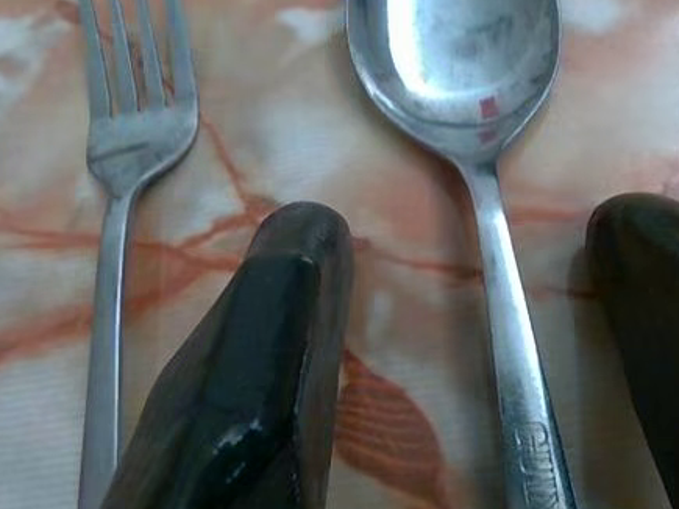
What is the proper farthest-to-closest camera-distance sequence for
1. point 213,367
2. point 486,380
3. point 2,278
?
point 2,278 → point 486,380 → point 213,367

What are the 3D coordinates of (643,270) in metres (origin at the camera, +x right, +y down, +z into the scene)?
(0.041, 0.002, 0.083)

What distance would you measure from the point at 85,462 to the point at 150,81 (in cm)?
7.7

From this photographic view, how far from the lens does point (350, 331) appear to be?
4.23 inches

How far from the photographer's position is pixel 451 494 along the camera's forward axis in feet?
0.307

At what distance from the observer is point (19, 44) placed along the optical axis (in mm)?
154

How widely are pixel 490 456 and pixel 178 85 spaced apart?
0.096 meters

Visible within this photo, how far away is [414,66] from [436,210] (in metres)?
0.029

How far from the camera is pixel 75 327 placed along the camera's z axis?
116 mm

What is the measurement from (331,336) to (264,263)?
1.5 cm

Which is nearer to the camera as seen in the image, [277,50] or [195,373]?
[195,373]

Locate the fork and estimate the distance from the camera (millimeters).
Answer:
[127,83], 138 millimeters

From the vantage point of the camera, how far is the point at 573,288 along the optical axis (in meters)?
0.103

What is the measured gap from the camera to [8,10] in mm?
161

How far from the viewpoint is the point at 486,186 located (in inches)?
4.36

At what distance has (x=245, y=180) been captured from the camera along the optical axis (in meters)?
0.124

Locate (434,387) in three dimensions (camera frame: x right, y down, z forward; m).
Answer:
(0.015, 0.021, 0.100)
